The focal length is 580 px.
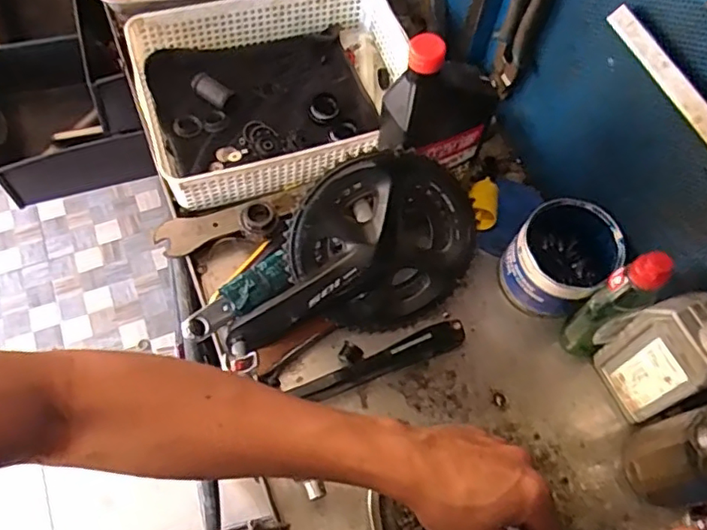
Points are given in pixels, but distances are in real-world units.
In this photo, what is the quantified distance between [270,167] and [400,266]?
0.18 m

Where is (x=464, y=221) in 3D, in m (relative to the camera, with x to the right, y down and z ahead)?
(0.113, -0.045, 0.596)

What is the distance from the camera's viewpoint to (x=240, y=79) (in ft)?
2.49

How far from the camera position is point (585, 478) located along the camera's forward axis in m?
0.57

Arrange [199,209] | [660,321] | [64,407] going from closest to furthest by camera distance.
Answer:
1. [64,407]
2. [660,321]
3. [199,209]

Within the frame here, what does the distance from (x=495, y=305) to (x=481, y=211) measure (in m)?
0.11

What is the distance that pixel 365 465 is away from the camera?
0.38 metres

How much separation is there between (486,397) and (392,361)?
0.361 feet

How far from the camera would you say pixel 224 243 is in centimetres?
68.4

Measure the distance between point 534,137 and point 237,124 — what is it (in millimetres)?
368

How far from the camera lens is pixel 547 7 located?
60.3 cm

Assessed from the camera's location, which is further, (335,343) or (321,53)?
(321,53)

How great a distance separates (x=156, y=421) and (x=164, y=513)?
3.591 ft

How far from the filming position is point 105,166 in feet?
3.62

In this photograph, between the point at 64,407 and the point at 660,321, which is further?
the point at 660,321

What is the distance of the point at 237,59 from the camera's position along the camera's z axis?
77.8 cm

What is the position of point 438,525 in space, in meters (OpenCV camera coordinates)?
(0.055, 0.170, 0.380)

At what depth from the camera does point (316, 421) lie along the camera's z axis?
1.272 ft

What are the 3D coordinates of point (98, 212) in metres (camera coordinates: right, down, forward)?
(-0.720, -0.150, 1.645)

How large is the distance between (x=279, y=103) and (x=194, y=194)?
188 mm

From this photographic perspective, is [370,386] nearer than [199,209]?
Yes

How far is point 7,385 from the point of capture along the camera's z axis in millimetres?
320

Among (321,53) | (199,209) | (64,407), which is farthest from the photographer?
(321,53)
